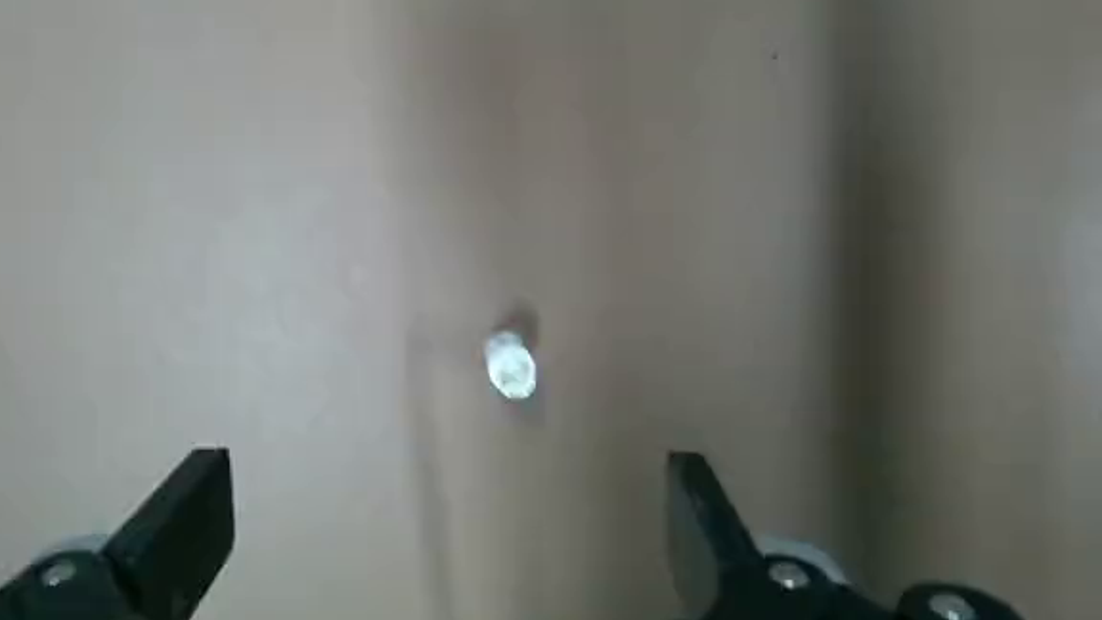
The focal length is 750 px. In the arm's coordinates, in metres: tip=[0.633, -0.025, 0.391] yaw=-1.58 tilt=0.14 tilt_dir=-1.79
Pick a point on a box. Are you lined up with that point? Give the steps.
Box: at (511, 368)
Going straight down, the gripper lands at: (417, 210)
Offset right in the picture ≈ 0.061 m
Offset up in the picture ≈ -0.104 m
Picture right, in the arm's axes = (cos(yaw), sin(yaw)) = (cos(-1.58), sin(-1.58)) = (-0.009, -1.000)
Picture up, in the arm's axes = (-sin(yaw), cos(yaw)) = (1.000, -0.009)
Move = offset right · picture right + offset up · picture up = 0.061 · (-0.009, -1.000) + (-0.104) · (1.000, -0.009) = (-0.105, -0.060) m
Goal = tip + move = (0.633, -0.025) + (-0.105, -0.060) = (0.528, -0.085) m
Distance to move = √((-0.105)² + (-0.060)²) = 0.121 m
Lined up (within 0.02 m)? 0.121 ≥ 0.02, so no
